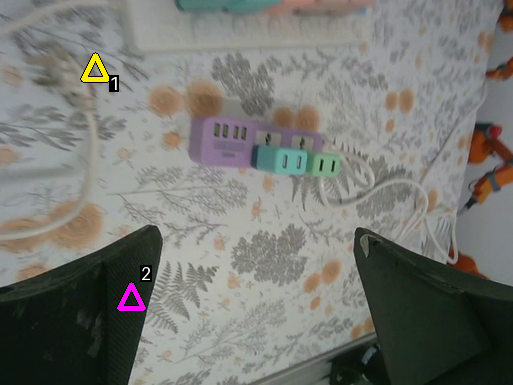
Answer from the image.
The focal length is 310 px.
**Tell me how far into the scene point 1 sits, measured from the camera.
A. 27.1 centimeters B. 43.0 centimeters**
A

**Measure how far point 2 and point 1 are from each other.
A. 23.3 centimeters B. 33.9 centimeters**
A

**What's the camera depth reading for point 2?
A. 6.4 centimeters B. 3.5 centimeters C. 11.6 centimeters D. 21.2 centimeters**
C

